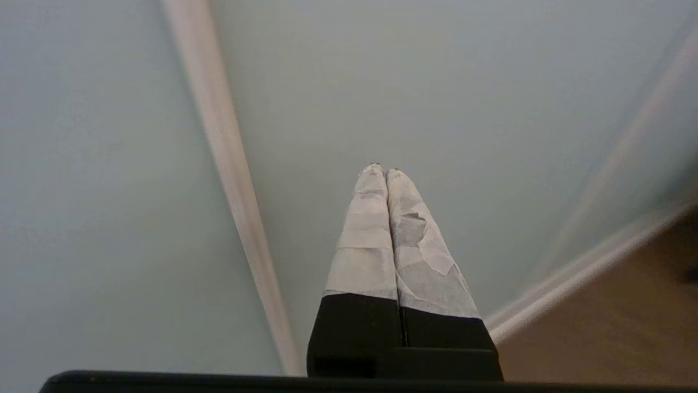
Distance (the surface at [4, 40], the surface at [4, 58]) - 0.3 inches.
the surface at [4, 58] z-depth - 6.8 inches.
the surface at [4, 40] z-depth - 6.7 inches.
